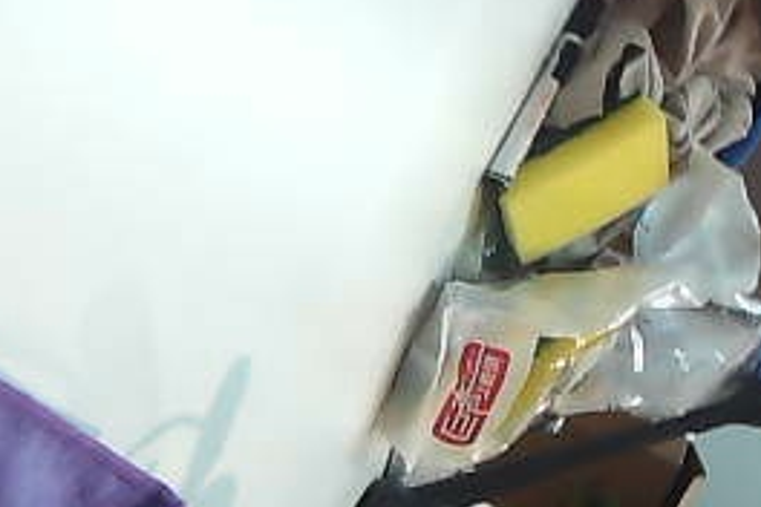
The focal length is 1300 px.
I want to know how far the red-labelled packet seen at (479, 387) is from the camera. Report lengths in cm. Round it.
78 centimeters

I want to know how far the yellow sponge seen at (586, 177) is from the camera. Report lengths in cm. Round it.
79 centimeters

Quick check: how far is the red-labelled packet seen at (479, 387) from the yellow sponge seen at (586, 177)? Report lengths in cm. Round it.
14 centimeters

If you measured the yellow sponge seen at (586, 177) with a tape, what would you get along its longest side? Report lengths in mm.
109 millimeters

